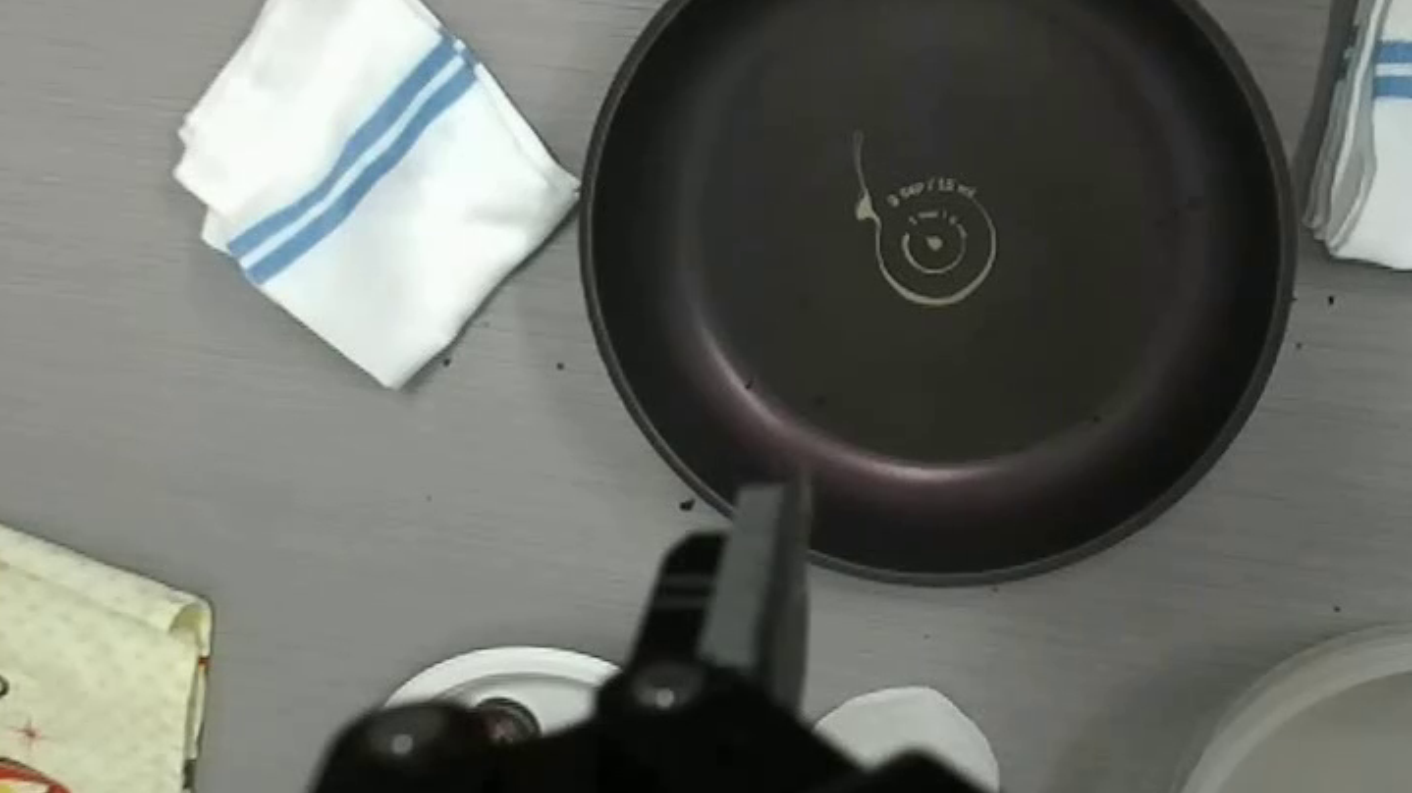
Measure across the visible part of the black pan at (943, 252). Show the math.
True size ≈ 29.0 cm
Opposite edges: (612, 89), (1288, 209)
Size in the image = √((1288 − 612)² + (209 − 89)²) = 687 px
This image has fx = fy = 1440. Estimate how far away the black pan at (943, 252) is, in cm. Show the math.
Distance from the camera = focal length × true size / size in the image = 1440 × 29.0 / 687 = 60.8 cm
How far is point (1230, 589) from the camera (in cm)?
72.0
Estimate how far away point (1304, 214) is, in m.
0.654
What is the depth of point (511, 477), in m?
0.741
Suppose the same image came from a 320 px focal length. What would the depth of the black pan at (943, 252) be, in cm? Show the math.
Distance from the camera = focal length × true size / size in the image = 320 × 29.0 / 687 = 13.5 cm
